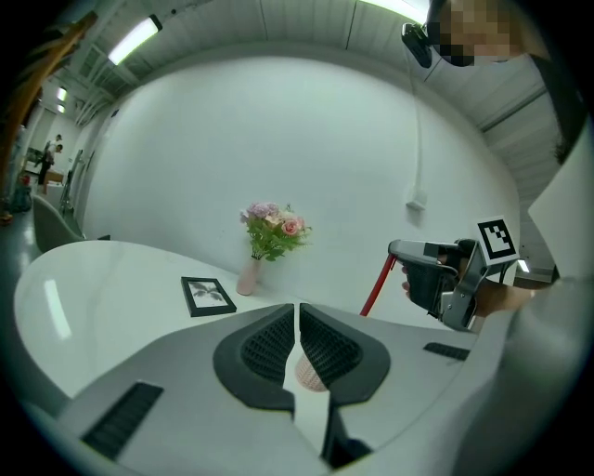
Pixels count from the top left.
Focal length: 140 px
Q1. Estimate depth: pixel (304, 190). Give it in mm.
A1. 562 millimeters

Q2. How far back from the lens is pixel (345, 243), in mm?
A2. 555 millimeters

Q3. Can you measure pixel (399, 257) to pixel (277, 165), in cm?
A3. 56.8 centimeters

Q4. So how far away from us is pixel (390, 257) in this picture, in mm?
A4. 204 millimeters

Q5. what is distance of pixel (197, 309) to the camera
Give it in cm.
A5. 25.9 centimeters

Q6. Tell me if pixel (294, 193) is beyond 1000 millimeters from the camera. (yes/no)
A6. no

